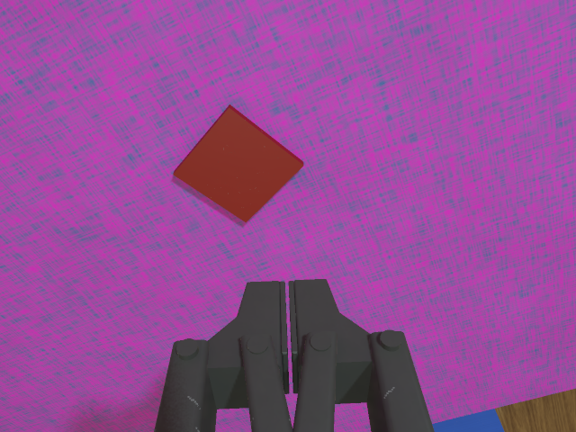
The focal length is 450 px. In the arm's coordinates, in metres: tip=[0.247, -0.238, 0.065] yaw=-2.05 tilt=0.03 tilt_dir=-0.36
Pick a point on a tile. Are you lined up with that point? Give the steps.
Tile: at (238, 165)
Going straight down, the gripper lands at: (280, 117)
Error right in the picture: about -0.023 m
Error up in the picture: about -0.022 m
Picture right, in the arm's axes = (cos(yaw), sin(yaw)) = (cos(-2.05), sin(-2.05)) = (-0.461, -0.887)
Picture up, in the arm's axes = (-sin(yaw), cos(yaw)) = (0.887, -0.461)
Move = error right * picture right + error up * picture up = -0.023 * (-0.461, -0.887) + (-0.022) * (0.887, -0.461) = (-0.009, 0.031) m
Goal = tip + move = (0.247, -0.238) + (-0.009, 0.031) = (0.238, -0.207) m
Distance to move = sqrt((-0.009)^2 + 0.031^2) = 0.032 m
Lined up (within 0.02 m)? 0.032 >= 0.02, so no
